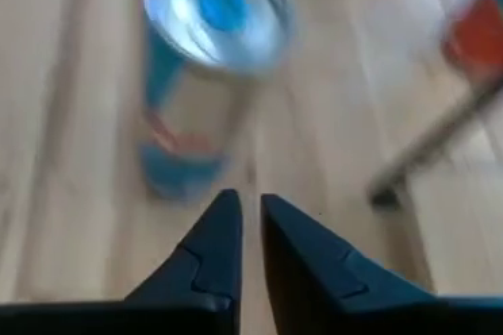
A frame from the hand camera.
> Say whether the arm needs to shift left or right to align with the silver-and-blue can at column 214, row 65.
Left
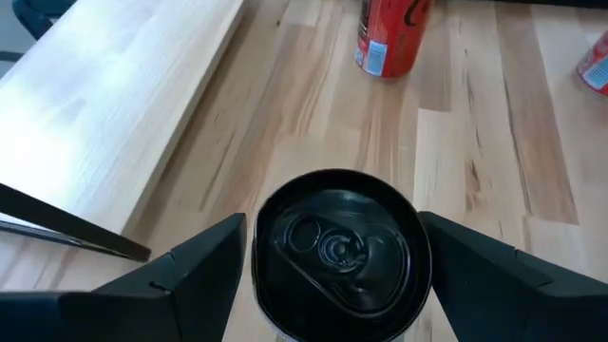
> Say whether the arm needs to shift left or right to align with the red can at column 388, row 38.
Right
